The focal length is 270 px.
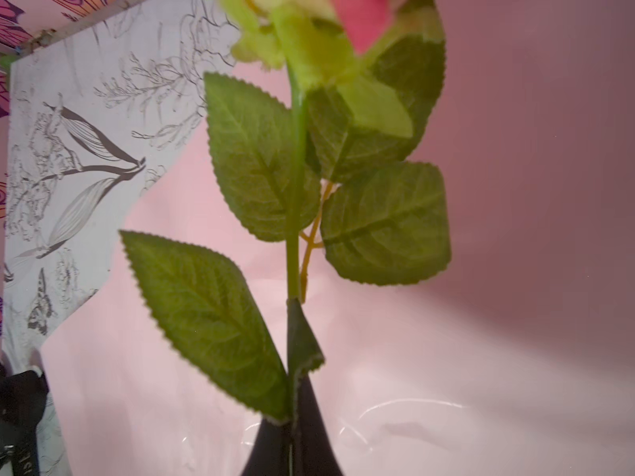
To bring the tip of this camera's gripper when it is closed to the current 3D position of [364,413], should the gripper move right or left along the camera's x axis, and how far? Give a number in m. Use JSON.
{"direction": "right", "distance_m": 0.035}

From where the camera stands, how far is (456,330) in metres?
0.13

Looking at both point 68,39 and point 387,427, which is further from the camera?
point 68,39

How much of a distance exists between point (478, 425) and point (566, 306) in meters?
0.06

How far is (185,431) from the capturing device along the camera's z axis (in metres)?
0.20

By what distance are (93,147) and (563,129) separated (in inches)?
13.90

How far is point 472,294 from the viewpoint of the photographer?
12.4 cm

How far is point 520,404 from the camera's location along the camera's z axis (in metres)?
0.12

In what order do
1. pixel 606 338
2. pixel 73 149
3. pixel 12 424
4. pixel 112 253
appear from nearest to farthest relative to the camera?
pixel 606 338 → pixel 112 253 → pixel 73 149 → pixel 12 424

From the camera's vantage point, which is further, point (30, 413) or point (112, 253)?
point (30, 413)

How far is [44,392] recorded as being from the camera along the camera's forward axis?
30.2cm

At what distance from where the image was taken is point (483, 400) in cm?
12.4

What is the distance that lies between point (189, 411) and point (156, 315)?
0.598 ft

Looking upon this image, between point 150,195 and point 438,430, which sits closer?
point 438,430

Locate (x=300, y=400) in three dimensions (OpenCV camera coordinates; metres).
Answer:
(-0.005, 0.043, 0.077)

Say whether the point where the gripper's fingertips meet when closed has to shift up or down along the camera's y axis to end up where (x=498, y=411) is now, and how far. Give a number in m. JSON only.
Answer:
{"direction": "down", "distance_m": 0.019}

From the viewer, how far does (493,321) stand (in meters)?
0.12

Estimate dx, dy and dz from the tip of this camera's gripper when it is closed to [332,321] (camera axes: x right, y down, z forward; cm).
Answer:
(1.9, -0.5, 5.5)

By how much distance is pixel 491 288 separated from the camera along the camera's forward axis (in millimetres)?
122

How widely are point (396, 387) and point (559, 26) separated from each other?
0.16 m

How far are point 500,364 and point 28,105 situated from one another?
54.1cm

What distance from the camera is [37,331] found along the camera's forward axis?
31.0cm

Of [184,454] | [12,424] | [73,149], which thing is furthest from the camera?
[12,424]

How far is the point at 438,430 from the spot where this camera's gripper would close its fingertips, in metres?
0.08

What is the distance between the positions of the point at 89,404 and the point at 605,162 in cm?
41.9

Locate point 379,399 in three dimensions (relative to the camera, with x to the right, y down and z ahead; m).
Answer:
(0.030, 0.076, 0.141)

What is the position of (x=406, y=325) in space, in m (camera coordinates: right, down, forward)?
(0.042, 0.039, 0.135)
